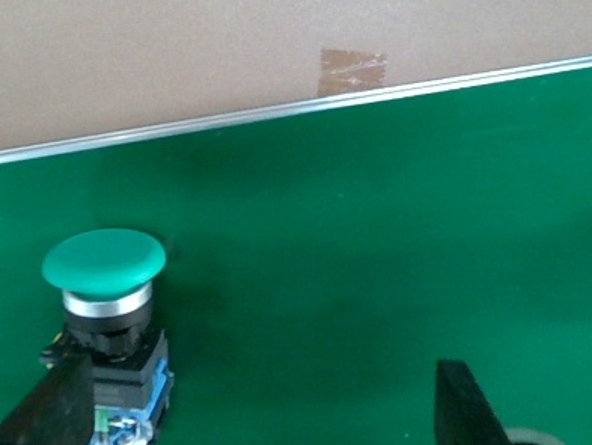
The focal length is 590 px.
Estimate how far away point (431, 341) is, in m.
0.21
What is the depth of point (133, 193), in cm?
20.3
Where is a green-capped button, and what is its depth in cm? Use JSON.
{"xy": [98, 264], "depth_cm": 19.0}
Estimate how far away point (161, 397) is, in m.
0.21
